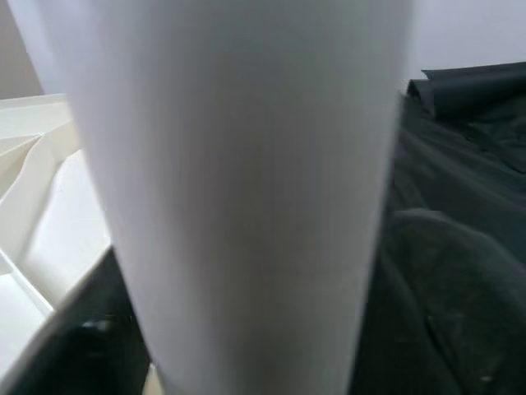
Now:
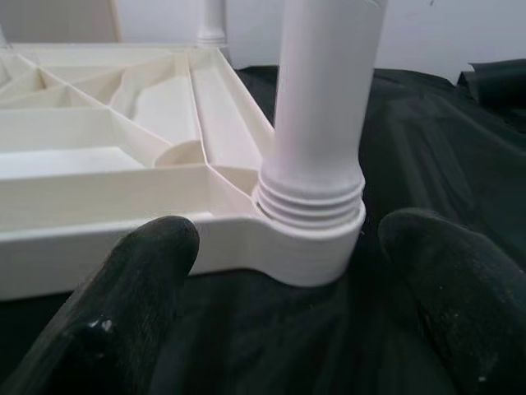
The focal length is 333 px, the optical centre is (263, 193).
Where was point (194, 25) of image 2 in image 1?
hidden
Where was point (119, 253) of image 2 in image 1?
on the gripper
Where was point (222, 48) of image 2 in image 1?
hidden
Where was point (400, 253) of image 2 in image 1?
on the gripper
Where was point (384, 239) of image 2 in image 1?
on the gripper
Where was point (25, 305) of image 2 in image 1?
out of view
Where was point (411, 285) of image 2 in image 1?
on the gripper
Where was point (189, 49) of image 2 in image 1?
hidden
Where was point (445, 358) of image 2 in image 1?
on the gripper
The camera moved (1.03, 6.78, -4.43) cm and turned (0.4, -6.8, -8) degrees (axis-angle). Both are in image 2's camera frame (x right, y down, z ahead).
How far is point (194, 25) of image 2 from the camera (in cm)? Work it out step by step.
Match in image 1: hidden, so can't triangulate
Depth ≈ 48.3 cm
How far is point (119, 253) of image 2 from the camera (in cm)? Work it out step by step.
Match in image 1: it moves with the camera, so can't triangulate
Depth ≈ 6.9 cm
